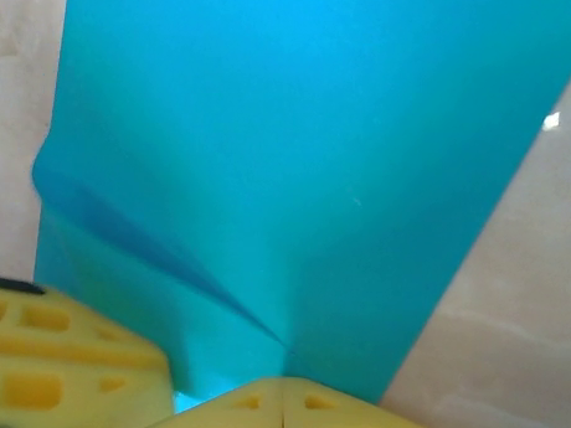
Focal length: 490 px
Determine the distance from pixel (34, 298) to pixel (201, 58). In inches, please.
2.6 in
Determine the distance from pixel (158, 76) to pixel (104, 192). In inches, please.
1.3 in
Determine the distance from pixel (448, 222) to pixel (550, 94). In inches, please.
0.8 in
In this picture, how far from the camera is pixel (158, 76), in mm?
95 mm
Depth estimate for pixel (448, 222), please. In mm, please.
70 mm
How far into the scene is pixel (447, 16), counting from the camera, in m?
0.065 m
